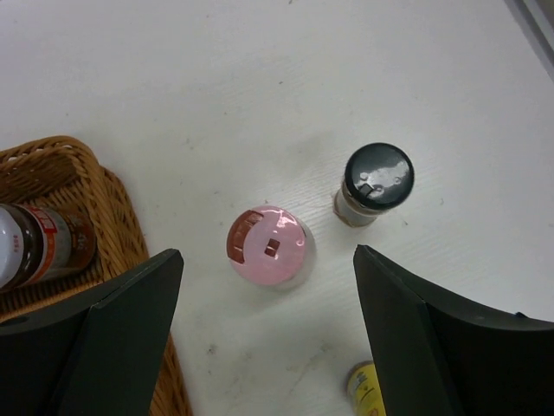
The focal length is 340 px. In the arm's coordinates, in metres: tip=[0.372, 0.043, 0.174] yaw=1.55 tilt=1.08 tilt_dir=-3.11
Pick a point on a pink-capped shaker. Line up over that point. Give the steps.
Pink-capped shaker: pixel (268, 245)
Spot straight below the gripper: (278, 261)
Gap right in the picture ~ -0.005 m
Gap up in the picture ~ 0.009 m
Picture right, in the arm's axes = (cos(yaw), sin(yaw)) = (cos(1.55), sin(1.55)) = (0.021, 1.000)
Picture up, in the arm's axes = (-sin(yaw), cos(yaw)) = (-1.000, 0.021)
Move = gap right * picture right + gap up * picture up = -0.005 * (0.021, 1.000) + 0.009 * (-1.000, 0.021) = (-0.009, -0.005) m
New position = tip + move = (0.372, 0.043) + (-0.009, -0.005) = (0.363, 0.038) m
Distance to move = sqrt((-0.009)**2 + (-0.005)**2) = 0.010 m
Lined up before moving (within 0.02 m)? 0.010 < 0.02, so yes
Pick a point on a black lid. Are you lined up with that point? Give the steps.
Black lid: pixel (374, 182)
Spot straight below the gripper: (278, 261)
Gap right in the picture ~ 0.058 m
Gap up in the picture ~ 0.045 m
Picture right, in the arm's axes = (cos(yaw), sin(yaw)) = (cos(1.55), sin(1.55)) = (0.021, 1.000)
Picture up, in the arm's axes = (-sin(yaw), cos(yaw)) = (-1.000, 0.021)
Move = gap right * picture right + gap up * picture up = 0.058 * (0.021, 1.000) + 0.045 * (-1.000, 0.021) = (-0.044, 0.059) m
New position = tip + move = (0.372, 0.043) + (-0.044, 0.059) = (0.328, 0.102) m
Distance to move = sqrt((-0.044)**2 + 0.059**2) = 0.074 m
Lined up (within 0.02 m)? 0.074 >= 0.02, so no
